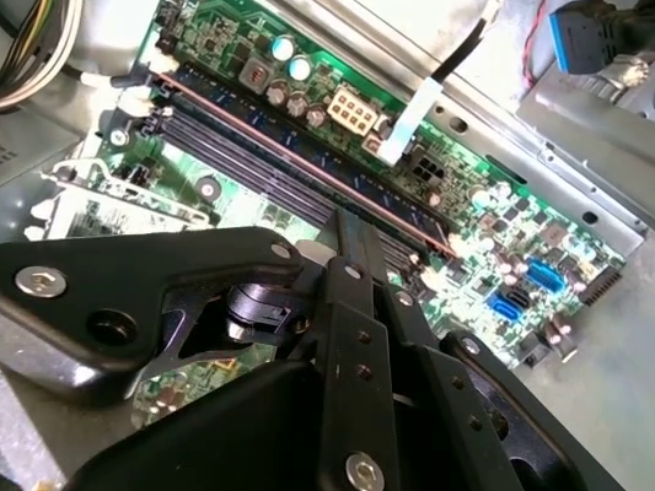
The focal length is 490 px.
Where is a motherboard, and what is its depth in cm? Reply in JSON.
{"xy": [261, 130], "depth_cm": 18.0}
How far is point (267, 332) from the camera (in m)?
0.110
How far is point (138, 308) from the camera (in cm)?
7.4
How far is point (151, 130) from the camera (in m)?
0.200
